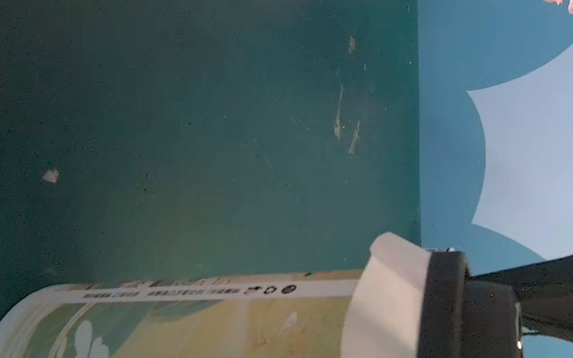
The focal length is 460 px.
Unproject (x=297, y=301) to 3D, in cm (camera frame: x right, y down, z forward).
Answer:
(0.4, 2.9, 12.1)

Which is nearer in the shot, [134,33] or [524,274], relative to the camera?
[524,274]

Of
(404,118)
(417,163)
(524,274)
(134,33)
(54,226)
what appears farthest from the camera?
(417,163)

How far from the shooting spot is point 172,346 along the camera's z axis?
13.3cm

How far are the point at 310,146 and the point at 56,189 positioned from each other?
0.702 feet

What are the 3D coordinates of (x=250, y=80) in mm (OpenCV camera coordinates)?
(-23, -63, 314)

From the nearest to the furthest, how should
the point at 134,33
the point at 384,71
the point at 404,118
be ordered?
the point at 134,33, the point at 384,71, the point at 404,118

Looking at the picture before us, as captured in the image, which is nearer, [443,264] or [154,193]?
[443,264]

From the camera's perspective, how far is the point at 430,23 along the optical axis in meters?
0.697

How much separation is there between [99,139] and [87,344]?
0.319 feet

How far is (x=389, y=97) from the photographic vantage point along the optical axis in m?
0.554

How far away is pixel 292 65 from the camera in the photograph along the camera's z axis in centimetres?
36.0

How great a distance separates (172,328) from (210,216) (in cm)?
14.9

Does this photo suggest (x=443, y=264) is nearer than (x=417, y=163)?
Yes

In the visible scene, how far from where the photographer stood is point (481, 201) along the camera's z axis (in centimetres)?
65.2

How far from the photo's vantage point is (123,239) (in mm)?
236

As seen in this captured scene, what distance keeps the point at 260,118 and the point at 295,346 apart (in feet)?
0.756

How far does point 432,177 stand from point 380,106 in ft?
0.694

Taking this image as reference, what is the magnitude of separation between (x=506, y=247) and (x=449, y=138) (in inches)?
6.68

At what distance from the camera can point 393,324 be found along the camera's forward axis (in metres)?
0.101

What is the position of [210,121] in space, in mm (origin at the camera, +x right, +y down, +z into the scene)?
(-44, -33, 284)

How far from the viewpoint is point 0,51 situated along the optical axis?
0.187 m

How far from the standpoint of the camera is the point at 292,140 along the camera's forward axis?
362 millimetres
